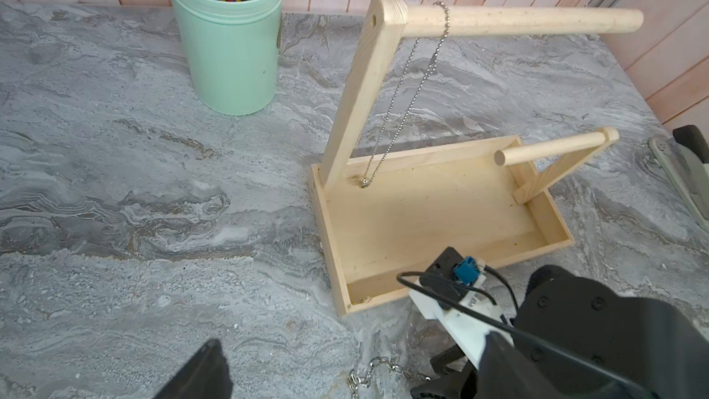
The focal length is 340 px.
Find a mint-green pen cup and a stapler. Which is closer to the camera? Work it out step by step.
Mint-green pen cup: at (229, 31), depth ~ 31.9 cm
Stapler: at (685, 157), depth ~ 54.6 cm
Compare the depths: 31.9 < 54.6
Closer: mint-green pen cup
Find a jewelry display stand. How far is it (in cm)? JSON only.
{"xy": [463, 194], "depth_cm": 44.5}
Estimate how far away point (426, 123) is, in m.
0.492
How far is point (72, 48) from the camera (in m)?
0.417
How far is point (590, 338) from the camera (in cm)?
17.1
